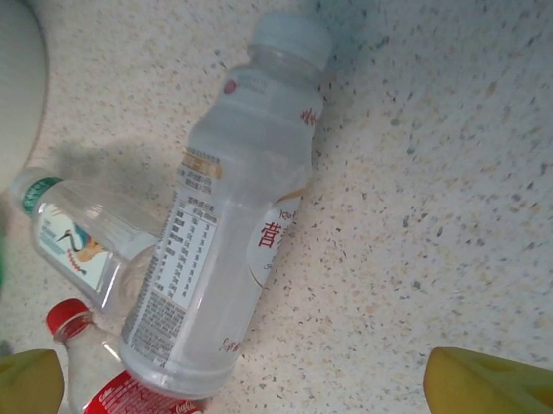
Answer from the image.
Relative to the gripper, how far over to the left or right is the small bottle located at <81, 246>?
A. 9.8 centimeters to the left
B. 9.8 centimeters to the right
A. 9.8 centimeters to the left

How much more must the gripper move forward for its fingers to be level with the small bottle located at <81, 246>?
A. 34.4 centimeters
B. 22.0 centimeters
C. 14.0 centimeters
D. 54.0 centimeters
C. 14.0 centimeters

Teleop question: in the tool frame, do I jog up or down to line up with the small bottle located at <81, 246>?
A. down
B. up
A. down

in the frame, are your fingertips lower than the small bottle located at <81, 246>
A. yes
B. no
A. yes

